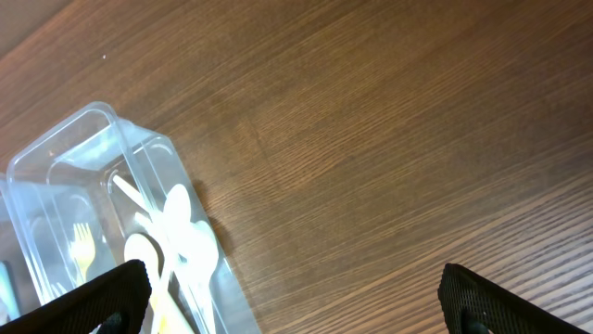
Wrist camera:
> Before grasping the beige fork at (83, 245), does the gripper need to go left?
Yes
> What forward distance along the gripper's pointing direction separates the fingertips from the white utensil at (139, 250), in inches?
About 8.0 in
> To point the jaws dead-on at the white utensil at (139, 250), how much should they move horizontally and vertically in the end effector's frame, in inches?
Left: 7.2 in, down: 6.4 in
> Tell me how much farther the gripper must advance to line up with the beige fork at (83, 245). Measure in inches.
About 8.9 in
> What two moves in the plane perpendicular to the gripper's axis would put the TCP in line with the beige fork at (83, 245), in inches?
Left: 10.5 in, down: 6.9 in
